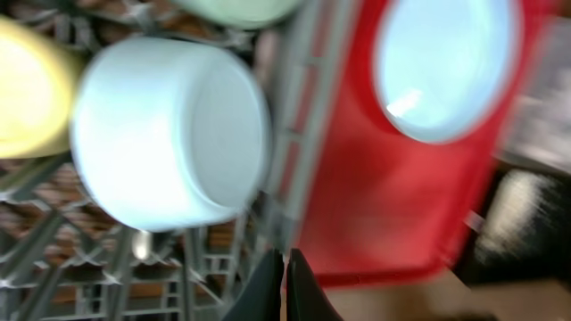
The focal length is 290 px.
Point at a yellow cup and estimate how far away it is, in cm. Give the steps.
Location: (40, 66)
Endpoints: (41, 35), (41, 155)
Apparent size = 155 - 35 = 120 px
Physical size ≈ 5.3 cm
Depth = focal length · physical size / apparent size = 290 · 5.3 / 120 = 12.8 cm
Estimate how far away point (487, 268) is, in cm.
48.4
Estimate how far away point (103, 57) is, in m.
0.141
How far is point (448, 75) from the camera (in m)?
0.328
